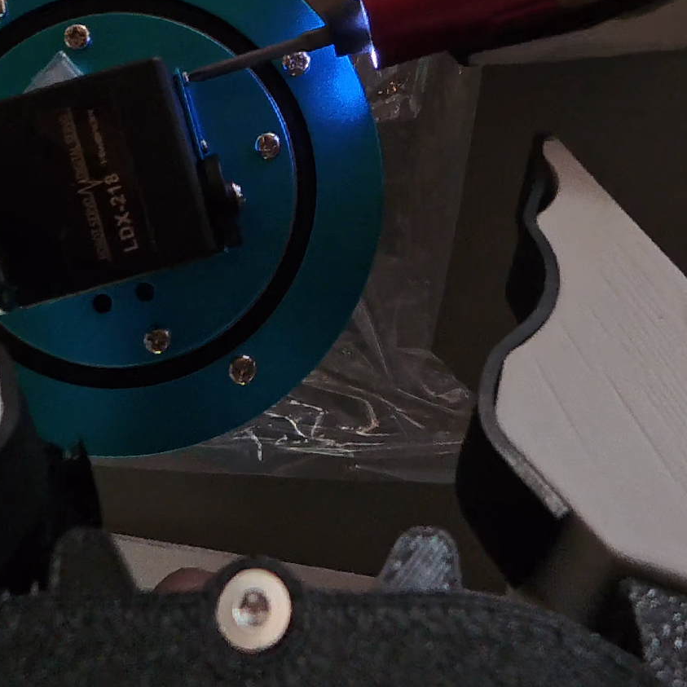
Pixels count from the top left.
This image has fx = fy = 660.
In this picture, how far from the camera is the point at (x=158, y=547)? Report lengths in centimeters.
Maybe 23.5 cm.
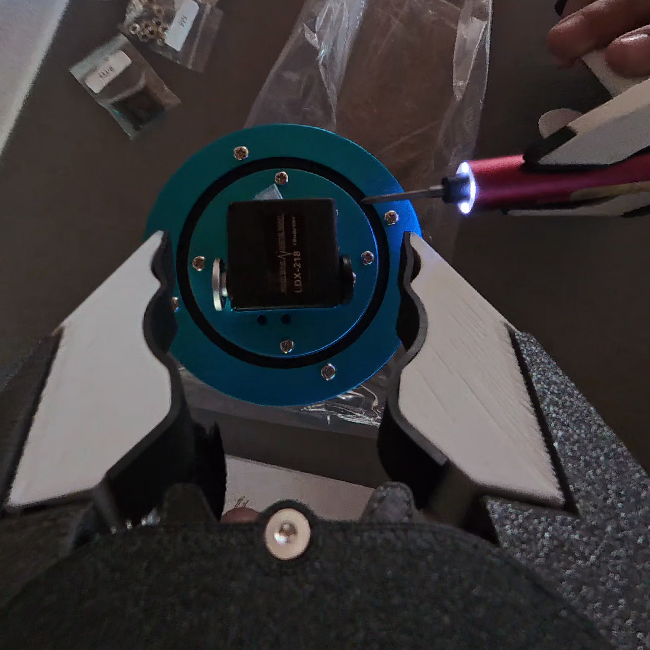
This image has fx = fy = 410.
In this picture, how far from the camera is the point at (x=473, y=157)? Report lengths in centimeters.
Maybe 25.3 cm.
